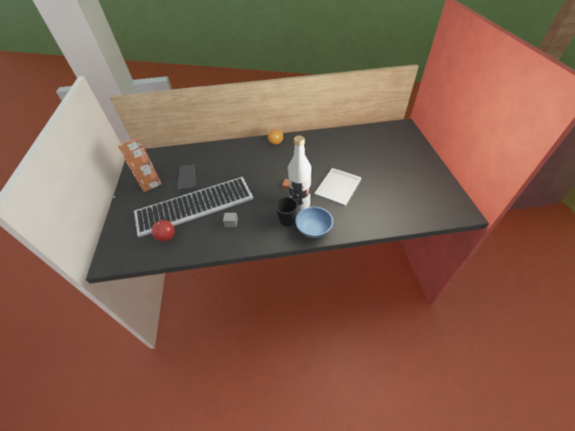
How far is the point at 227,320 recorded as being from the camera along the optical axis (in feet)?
5.09

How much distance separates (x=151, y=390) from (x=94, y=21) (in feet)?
6.58

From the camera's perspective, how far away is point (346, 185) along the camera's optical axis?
47.67 inches

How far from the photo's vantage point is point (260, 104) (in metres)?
1.45

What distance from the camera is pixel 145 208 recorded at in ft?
3.77

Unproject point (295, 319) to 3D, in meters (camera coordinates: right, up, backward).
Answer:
(0.039, -0.529, -1.542)

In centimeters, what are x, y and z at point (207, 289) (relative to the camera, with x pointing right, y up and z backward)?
(-44.3, -40.9, -166.8)

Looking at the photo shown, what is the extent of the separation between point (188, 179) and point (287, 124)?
59.5 centimetres

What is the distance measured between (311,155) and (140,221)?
74.4cm

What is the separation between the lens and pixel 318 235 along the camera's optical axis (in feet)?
3.29

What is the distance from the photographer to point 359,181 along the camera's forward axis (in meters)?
1.22

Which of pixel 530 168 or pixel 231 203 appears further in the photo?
pixel 231 203

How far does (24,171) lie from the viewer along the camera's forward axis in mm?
813

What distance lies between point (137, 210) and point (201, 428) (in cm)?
93.7

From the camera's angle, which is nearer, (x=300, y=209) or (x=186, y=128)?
(x=300, y=209)

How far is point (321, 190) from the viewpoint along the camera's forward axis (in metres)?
1.20

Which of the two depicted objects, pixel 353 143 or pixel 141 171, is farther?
pixel 353 143
